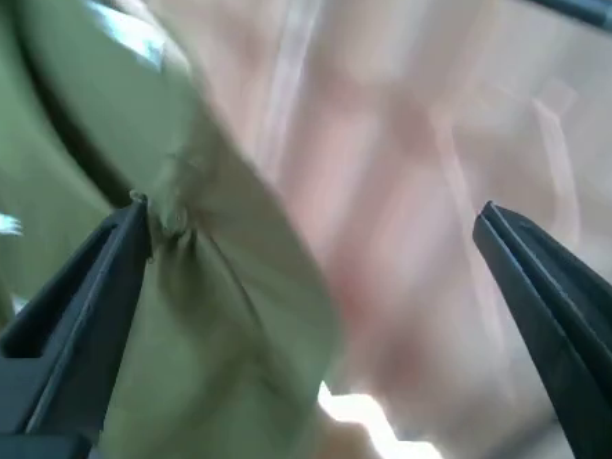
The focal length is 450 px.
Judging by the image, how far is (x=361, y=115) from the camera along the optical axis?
0.741 metres

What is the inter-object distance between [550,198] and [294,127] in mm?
431

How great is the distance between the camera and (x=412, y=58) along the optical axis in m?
0.650

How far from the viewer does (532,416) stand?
817 mm

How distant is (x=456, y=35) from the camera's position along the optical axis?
60.7 cm

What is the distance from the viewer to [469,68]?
622 mm

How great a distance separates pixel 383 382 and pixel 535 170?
0.590 m

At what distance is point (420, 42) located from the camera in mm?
633

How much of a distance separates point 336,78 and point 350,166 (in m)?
0.153

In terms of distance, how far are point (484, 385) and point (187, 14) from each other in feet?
2.951

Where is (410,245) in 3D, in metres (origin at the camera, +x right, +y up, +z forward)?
(0.187, -0.030, 0.808)

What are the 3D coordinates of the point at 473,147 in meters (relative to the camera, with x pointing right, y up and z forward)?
(0.245, 0.120, 0.670)

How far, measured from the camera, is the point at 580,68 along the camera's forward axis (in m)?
0.547

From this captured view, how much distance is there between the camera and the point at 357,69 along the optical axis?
705mm

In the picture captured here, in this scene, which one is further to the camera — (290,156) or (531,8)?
(290,156)

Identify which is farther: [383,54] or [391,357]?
[391,357]

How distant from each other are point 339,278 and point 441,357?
0.253 metres

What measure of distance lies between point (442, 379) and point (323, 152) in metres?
0.508

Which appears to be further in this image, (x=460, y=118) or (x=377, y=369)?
(x=377, y=369)

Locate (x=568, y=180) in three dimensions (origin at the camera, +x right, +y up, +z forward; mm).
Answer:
(351, 65, 613)

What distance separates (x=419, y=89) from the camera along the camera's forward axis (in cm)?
66.7
